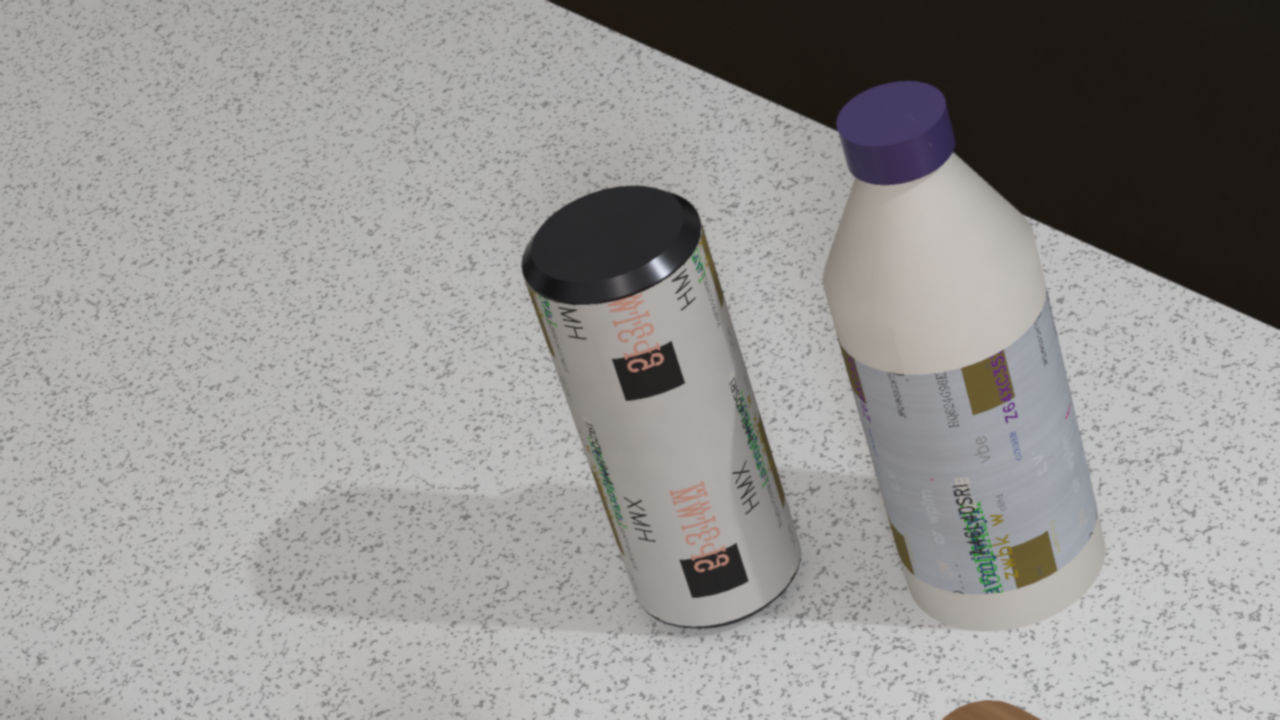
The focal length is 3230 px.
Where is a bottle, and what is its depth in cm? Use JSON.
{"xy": [957, 374], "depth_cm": 88.5}
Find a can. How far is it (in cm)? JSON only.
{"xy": [663, 404], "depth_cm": 91.9}
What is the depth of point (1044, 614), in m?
0.940
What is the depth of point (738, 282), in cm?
111.3
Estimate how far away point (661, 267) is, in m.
0.899
